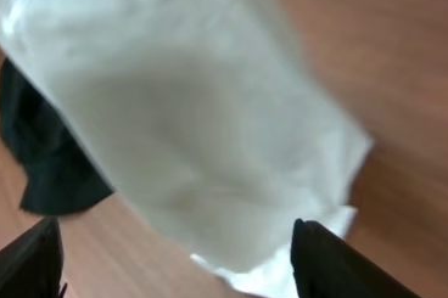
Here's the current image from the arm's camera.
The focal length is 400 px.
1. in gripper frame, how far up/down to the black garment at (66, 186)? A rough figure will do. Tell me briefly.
You'd move 218 mm down.
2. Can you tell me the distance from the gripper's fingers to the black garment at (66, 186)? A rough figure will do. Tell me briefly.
Something like 395 mm.
